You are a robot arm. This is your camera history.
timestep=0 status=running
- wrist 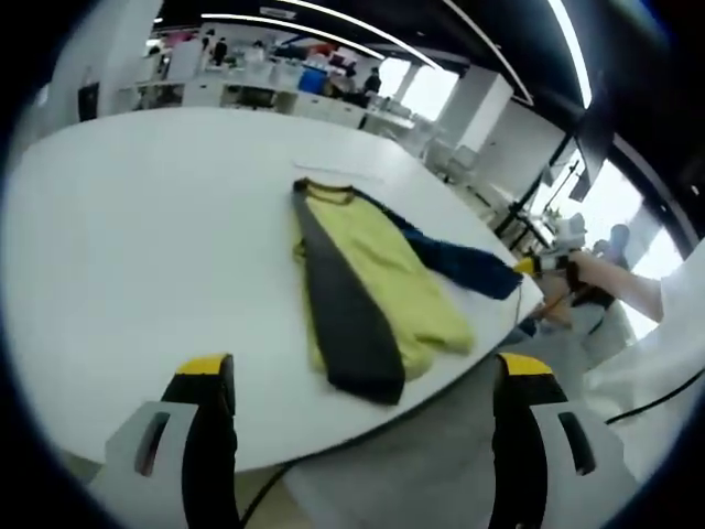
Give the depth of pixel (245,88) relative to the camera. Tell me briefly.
221.8 centimetres from the camera.
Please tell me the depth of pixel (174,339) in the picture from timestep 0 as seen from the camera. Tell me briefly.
18.1 centimetres or so.
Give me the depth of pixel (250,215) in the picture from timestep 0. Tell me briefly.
Roughly 36.8 centimetres from the viewpoint.
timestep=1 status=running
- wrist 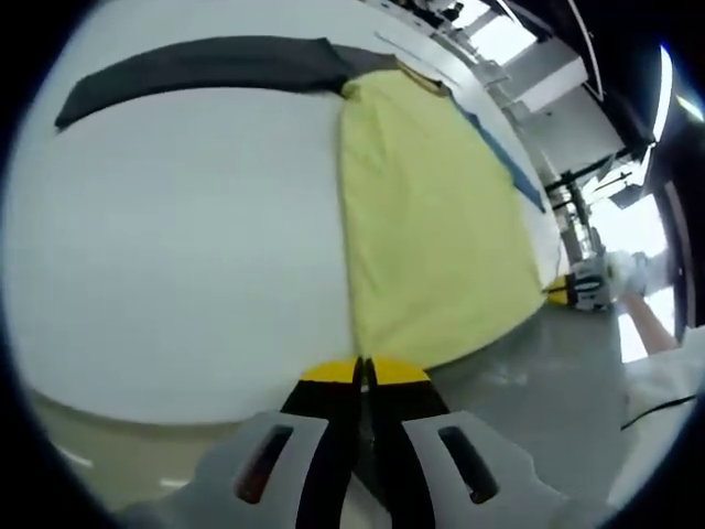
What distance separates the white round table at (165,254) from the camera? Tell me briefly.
8.6 centimetres, roughly.
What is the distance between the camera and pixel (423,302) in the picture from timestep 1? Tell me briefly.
16.0 centimetres or so.
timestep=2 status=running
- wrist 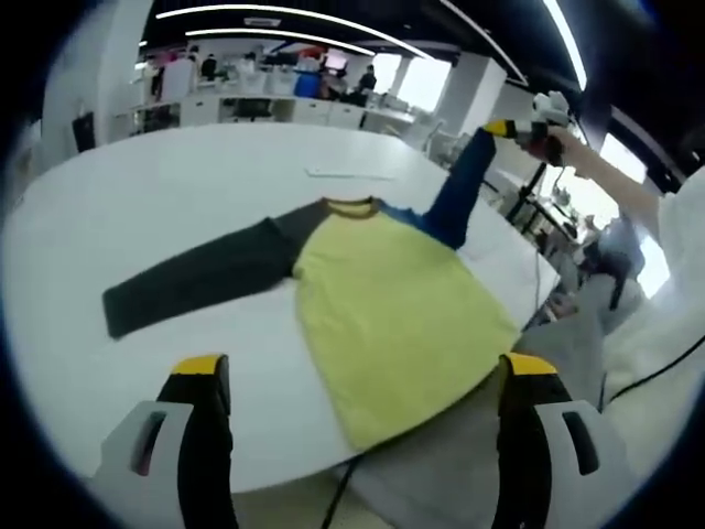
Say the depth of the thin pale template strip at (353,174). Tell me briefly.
It's 65.6 centimetres away.
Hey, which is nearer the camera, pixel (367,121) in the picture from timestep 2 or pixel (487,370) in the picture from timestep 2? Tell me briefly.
Should be pixel (487,370) in the picture from timestep 2.
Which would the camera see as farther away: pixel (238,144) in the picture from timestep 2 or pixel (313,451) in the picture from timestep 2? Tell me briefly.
The more distant is pixel (238,144) in the picture from timestep 2.
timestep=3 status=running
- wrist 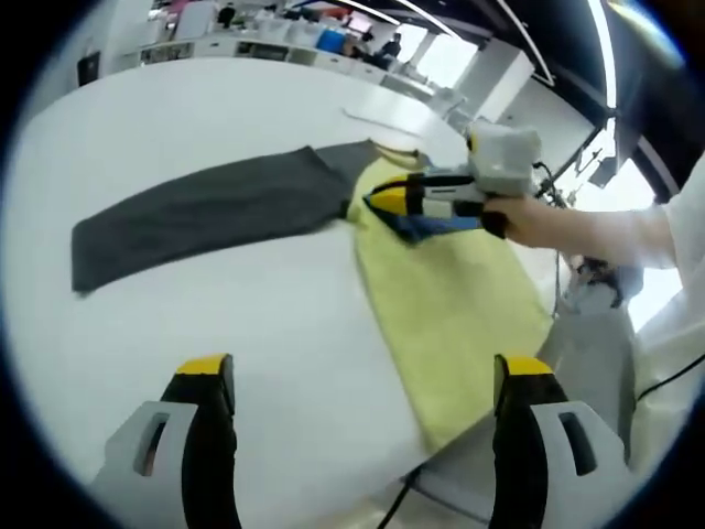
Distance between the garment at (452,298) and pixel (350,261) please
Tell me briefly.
My estimate is 12.3 centimetres.
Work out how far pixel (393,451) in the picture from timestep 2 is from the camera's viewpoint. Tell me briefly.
Depth: 18.5 centimetres.
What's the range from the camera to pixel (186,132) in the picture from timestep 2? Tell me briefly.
Around 65.1 centimetres.
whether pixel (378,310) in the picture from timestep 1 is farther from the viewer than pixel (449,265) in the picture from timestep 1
no
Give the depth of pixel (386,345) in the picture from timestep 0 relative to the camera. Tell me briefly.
I'd say 26.8 centimetres.
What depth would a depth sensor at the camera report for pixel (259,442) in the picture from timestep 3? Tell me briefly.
I'd say 10.2 centimetres.
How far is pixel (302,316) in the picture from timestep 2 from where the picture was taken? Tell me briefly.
About 28.2 centimetres.
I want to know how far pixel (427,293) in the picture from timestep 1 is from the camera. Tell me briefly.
16.4 centimetres from the camera.
